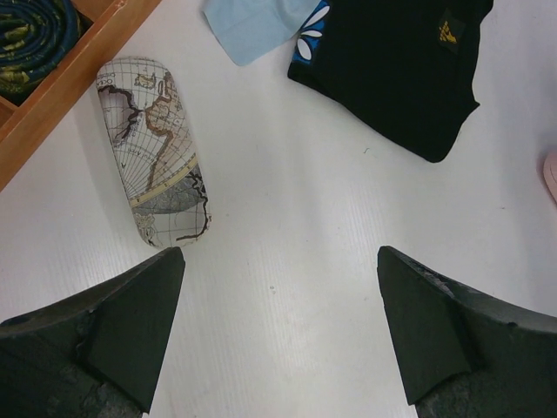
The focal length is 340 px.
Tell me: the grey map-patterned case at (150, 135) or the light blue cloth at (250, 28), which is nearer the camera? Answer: the grey map-patterned case
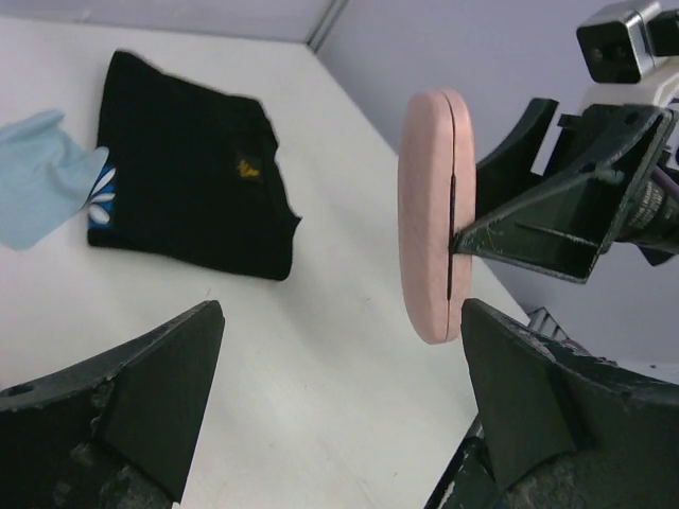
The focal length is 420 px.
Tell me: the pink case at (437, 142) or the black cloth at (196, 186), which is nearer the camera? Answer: the pink case
